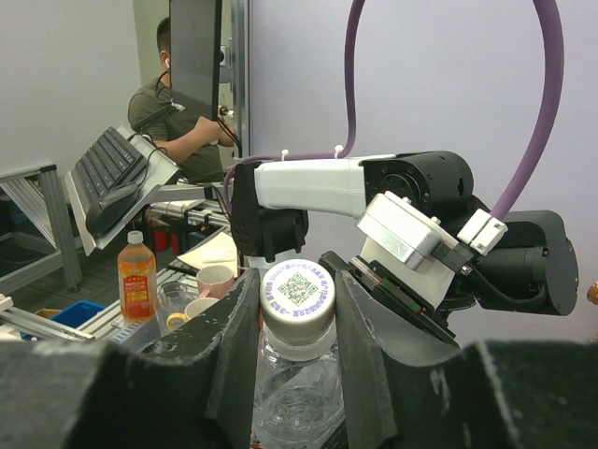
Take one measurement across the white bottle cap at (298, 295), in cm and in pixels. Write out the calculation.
Actual size ≈ 3.2 cm
Edges: (298, 259), (298, 344)
Size in pixels = 344 - 259 = 85 px
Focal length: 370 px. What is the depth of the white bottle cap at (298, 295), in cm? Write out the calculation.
Distance = focal length · actual size / size in pixels = 370 · 3.2 / 85 = 13.9 cm
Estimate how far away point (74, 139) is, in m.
2.131
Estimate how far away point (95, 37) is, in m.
2.098
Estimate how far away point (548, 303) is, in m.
0.230
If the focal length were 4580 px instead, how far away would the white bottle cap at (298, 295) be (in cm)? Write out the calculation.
Distance = focal length · actual size / size in pixels = 4580 · 3.2 / 85 = 172.4 cm
